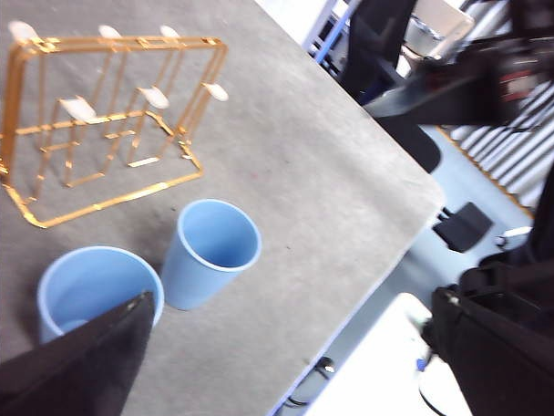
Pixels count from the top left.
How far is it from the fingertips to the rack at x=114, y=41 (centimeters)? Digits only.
37.2

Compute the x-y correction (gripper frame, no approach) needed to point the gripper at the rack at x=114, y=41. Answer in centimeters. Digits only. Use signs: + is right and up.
-17.1, 9.2

